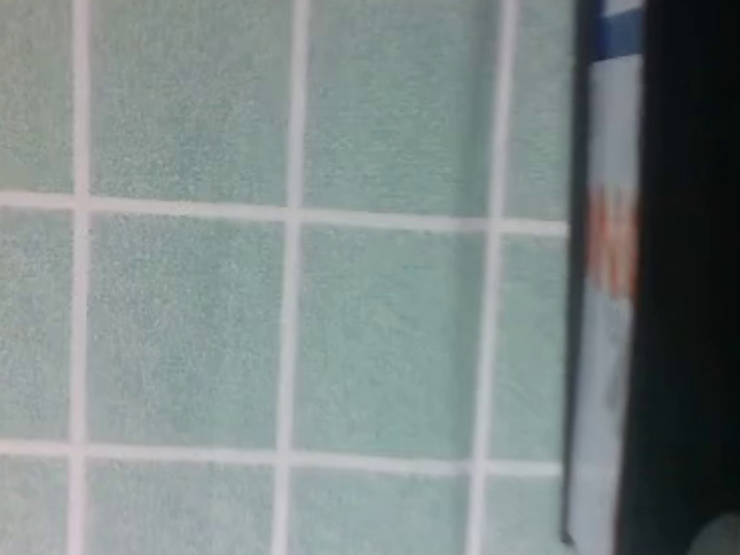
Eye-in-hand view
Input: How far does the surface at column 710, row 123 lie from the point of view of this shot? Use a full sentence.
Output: The picture puts the surface at column 710, row 123 at a depth of 8.0 inches.
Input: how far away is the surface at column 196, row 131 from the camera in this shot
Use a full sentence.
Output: The camera sees the surface at column 196, row 131 at a depth of 9.1 inches.
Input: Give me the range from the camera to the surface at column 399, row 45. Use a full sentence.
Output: The estimated depth of the surface at column 399, row 45 from the camera is 9.1 inches.
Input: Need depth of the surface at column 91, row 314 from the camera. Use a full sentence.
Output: Seen from the camera, the surface at column 91, row 314 lies at a depth of 9.2 inches.
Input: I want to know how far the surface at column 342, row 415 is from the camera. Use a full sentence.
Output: The surface at column 342, row 415 has a depth from the camera of 9.4 inches.
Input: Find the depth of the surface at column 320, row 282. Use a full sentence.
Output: In this image, the depth of the surface at column 320, row 282 is roughly 9.3 inches.
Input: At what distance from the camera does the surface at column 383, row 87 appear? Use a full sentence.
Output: The scene depth at the surface at column 383, row 87 is 9.2 inches.
